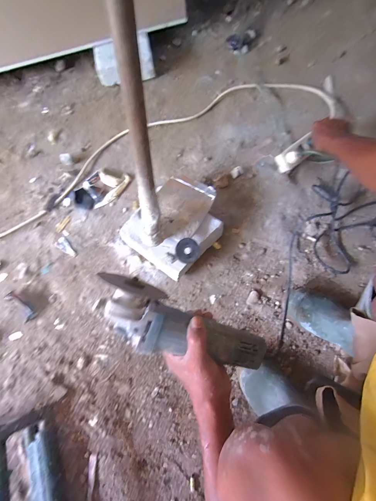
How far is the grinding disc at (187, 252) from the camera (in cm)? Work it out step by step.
Opposite edges: (187, 237), (187, 264)
Physical span ~ 7.0 cm
Span in pixels = 264 - 237 = 27 px
Focal length ~ 230 px
Distance = focal length * physical span / span in pixels = 230 * 7.0 / 27 = 59.6 cm
